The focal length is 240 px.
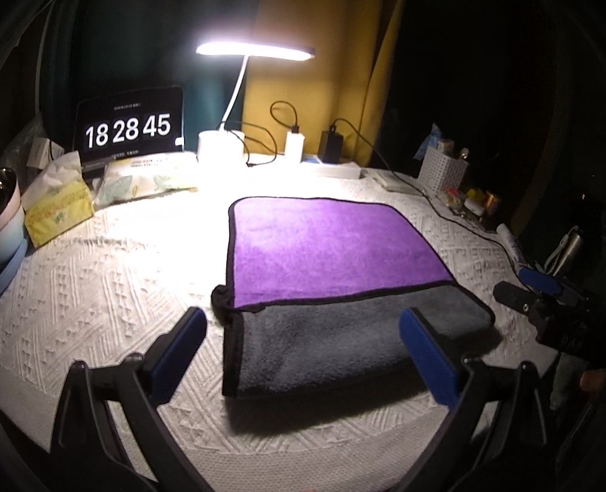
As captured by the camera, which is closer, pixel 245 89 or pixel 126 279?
pixel 126 279

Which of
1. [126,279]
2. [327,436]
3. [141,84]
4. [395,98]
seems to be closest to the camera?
[327,436]

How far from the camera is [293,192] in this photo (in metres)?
0.399

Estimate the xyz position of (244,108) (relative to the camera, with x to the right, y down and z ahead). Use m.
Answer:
(-0.126, -0.298, 0.437)

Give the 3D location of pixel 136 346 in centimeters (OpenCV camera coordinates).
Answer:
(-14.0, 8.5, 14.7)

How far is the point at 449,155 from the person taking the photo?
1.591 ft

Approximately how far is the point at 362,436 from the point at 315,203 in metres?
0.328

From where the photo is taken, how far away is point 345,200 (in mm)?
404

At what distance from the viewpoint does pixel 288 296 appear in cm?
22.3

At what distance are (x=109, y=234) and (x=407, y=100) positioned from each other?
0.683m

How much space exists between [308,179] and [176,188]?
0.254 metres

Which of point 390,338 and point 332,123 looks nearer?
point 390,338

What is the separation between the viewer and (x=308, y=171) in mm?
473

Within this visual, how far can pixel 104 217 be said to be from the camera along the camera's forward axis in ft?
0.834

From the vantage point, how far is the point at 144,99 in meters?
0.322

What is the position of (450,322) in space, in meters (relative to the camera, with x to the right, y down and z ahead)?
(0.156, 0.081, 0.203)

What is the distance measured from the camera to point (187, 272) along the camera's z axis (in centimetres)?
22.3

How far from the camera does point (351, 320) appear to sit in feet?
0.676

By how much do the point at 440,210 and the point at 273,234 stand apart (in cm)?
40.4

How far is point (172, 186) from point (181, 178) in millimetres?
20

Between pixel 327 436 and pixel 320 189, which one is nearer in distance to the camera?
pixel 327 436

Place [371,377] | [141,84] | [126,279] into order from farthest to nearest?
1. [141,84]
2. [126,279]
3. [371,377]

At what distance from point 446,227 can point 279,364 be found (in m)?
0.423
